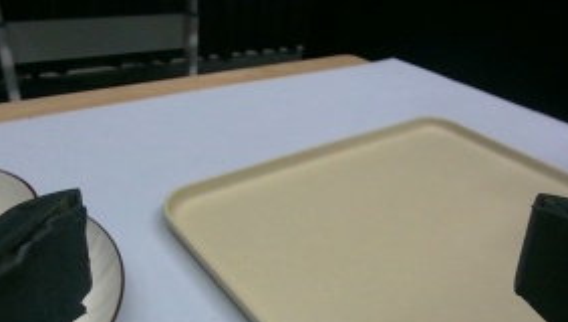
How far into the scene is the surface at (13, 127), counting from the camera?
About 41.6 cm
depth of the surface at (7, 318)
About 6.0 cm
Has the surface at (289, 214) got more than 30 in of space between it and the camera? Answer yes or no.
No
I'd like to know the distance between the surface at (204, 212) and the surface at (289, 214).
About 6.7 cm
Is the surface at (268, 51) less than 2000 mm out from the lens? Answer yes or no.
No
